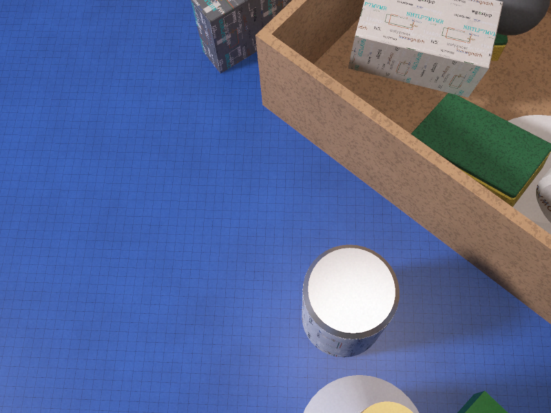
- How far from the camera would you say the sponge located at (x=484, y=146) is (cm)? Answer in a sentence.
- The depth at the sponge located at (x=484, y=146) is 57.0 cm.
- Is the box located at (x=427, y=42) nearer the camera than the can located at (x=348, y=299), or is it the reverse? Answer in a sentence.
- Weighing the box located at (x=427, y=42) against the can located at (x=348, y=299) for camera distance, the nearer is the can.
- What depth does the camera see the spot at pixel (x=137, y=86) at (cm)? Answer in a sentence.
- The depth at the spot at pixel (x=137, y=86) is 67.6 cm.
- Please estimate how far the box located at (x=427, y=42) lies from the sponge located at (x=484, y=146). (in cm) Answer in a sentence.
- distance from the box located at (x=427, y=42) to the sponge located at (x=484, y=146) is roughly 10.9 cm
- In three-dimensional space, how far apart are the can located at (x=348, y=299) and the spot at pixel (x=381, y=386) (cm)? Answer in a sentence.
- The segment joining the can located at (x=348, y=299) and the spot at pixel (x=381, y=386) has a length of 11.5 cm.
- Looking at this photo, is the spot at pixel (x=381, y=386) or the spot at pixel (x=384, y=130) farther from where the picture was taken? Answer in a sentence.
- Depth comparison of the spot at pixel (x=381, y=386) and the spot at pixel (x=384, y=130): the farther is the spot at pixel (x=384, y=130).
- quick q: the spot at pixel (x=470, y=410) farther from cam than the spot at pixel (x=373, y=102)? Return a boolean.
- False
